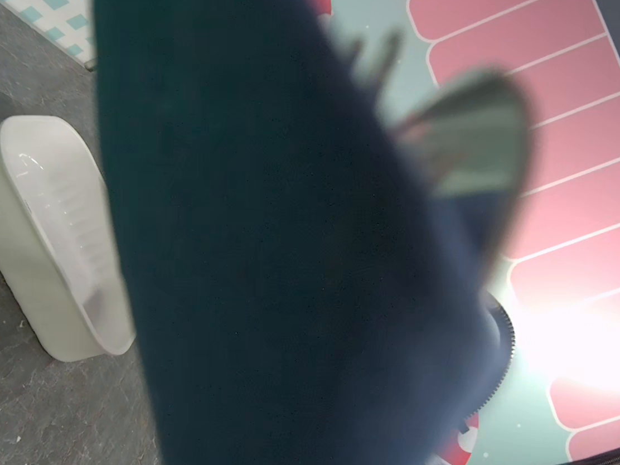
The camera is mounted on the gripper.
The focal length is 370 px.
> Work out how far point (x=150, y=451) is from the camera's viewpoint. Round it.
Approximately 19 in.
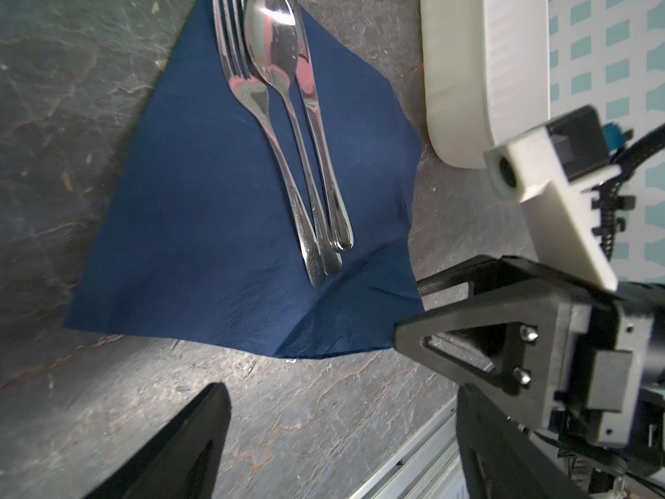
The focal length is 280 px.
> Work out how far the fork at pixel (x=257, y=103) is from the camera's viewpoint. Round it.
Approximately 6 in.
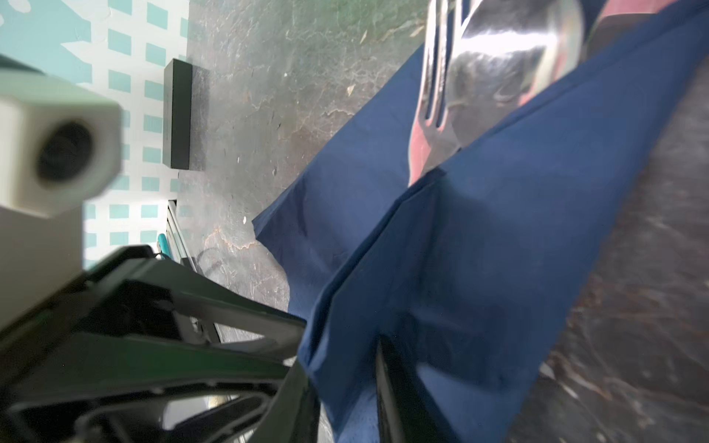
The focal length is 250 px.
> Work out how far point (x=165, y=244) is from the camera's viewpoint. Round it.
Approximately 21 in.
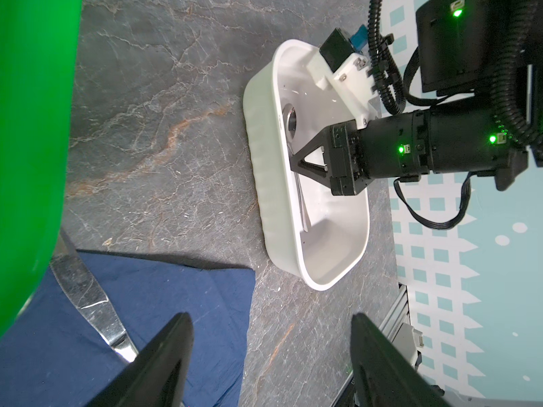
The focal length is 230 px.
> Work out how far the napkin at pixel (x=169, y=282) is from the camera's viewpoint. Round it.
Approximately 7 in.
